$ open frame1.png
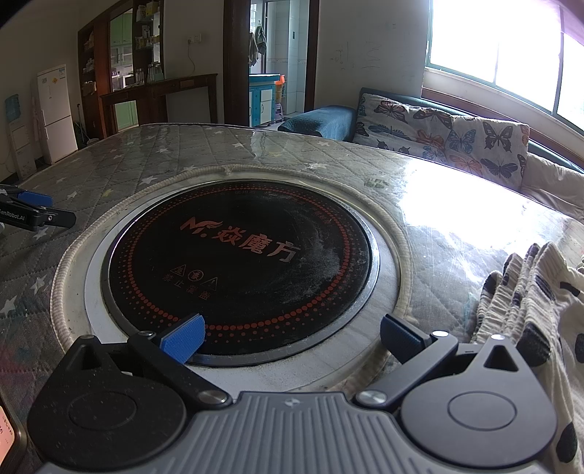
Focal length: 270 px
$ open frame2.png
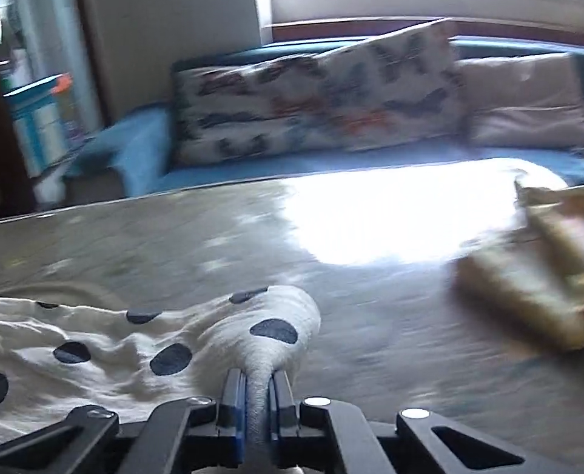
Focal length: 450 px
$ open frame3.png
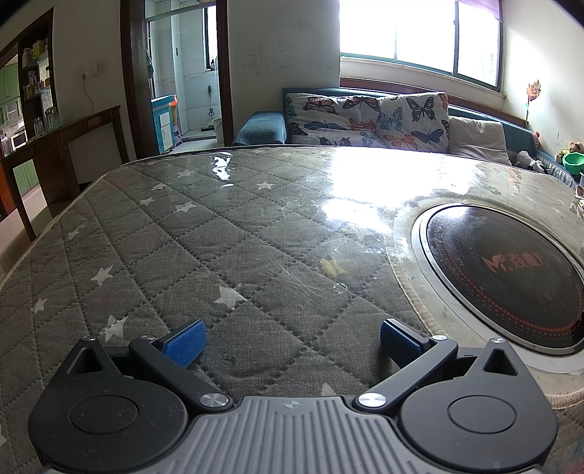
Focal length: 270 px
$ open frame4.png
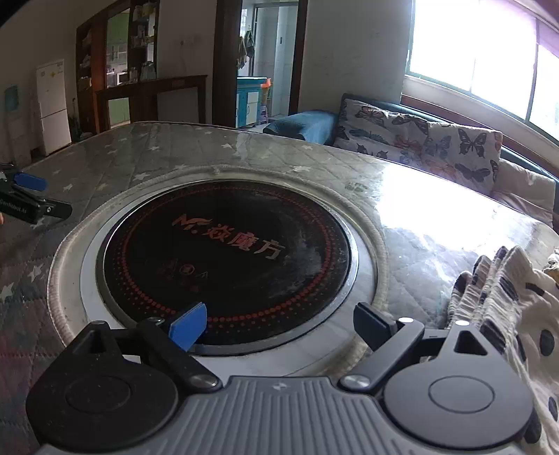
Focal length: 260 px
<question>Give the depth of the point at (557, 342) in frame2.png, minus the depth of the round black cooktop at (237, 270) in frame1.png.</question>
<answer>9 centimetres</answer>
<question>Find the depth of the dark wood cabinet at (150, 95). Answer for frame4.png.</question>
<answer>172 centimetres</answer>
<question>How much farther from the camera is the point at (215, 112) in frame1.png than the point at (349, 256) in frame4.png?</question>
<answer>209 centimetres</answer>
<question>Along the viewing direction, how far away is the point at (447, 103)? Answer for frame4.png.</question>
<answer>190 centimetres</answer>
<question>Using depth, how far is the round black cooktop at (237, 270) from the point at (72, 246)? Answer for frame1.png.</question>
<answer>20 centimetres</answer>
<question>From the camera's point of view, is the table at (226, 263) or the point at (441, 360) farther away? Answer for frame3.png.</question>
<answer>the table at (226, 263)</answer>
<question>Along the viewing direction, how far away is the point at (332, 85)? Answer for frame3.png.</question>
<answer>172 centimetres</answer>
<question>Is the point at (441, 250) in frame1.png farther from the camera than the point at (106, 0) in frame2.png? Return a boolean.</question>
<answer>false</answer>
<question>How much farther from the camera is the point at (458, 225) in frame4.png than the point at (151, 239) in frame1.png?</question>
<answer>8 centimetres</answer>
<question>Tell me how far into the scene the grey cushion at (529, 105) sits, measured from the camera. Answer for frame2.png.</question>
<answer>172 centimetres</answer>
